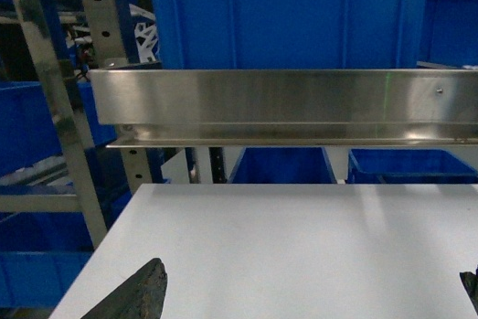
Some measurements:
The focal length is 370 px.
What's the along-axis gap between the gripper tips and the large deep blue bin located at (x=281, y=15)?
41.1 centimeters
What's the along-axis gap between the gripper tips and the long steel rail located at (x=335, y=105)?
38.1 centimeters
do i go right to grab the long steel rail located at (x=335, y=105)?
Yes
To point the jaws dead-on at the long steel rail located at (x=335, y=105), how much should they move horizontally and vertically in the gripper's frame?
Right 5.2 centimeters, then down 7.9 centimeters
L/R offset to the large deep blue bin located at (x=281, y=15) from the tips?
Left 1.6 centimeters
